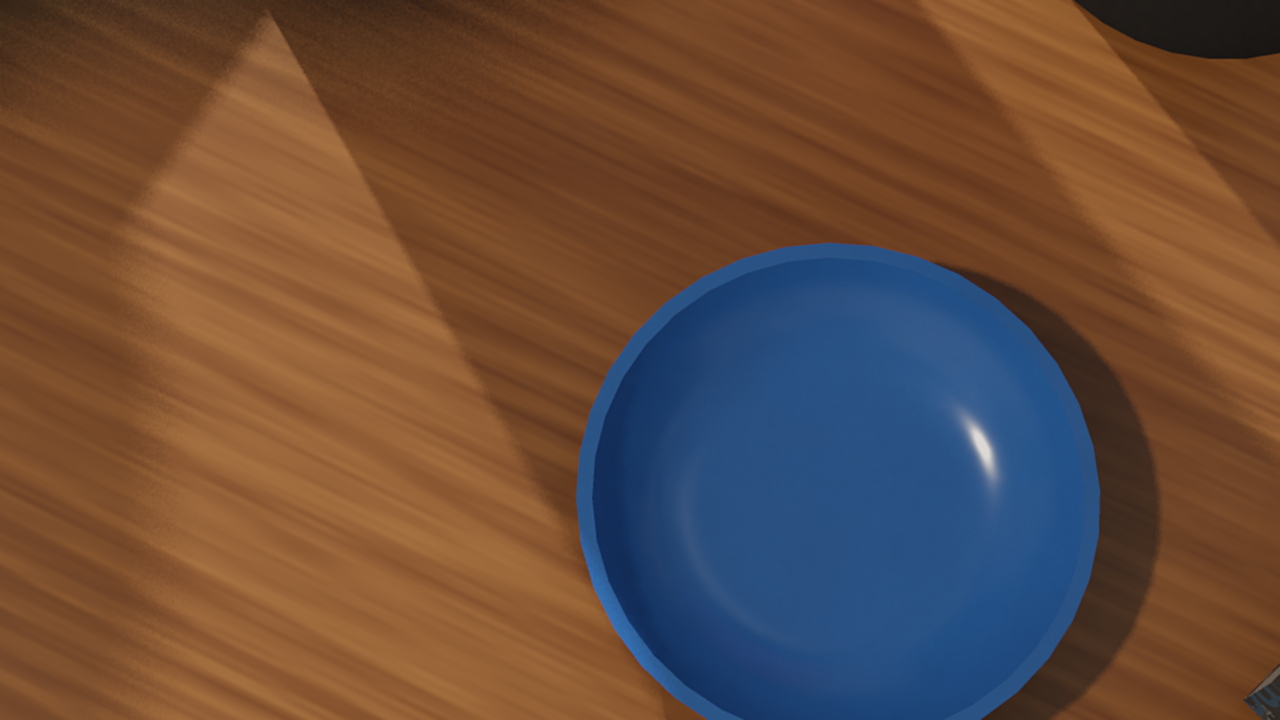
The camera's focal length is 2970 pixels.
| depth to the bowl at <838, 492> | 58.0 centimeters |
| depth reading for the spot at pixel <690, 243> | 59.6 centimeters |
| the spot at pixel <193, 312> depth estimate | 59.0 centimeters |
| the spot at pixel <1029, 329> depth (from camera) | 57.3 centimeters |
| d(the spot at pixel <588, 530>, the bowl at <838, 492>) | 5.3 centimeters |
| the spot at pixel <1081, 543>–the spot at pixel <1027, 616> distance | 1.7 centimeters |
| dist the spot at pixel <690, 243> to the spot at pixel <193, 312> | 10.0 centimeters |
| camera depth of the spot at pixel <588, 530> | 56.0 centimeters |
